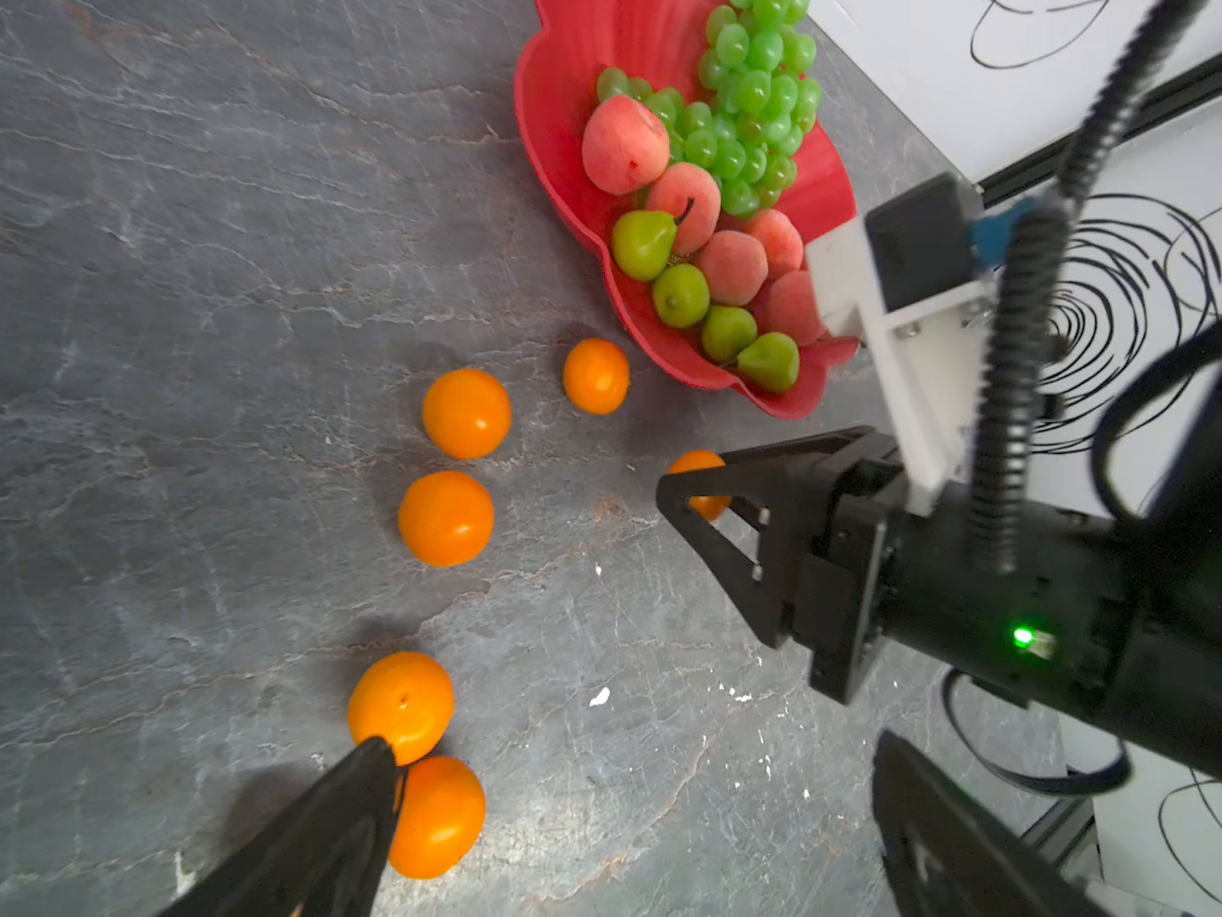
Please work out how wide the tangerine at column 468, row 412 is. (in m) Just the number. 0.03
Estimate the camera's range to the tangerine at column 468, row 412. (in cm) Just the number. 19
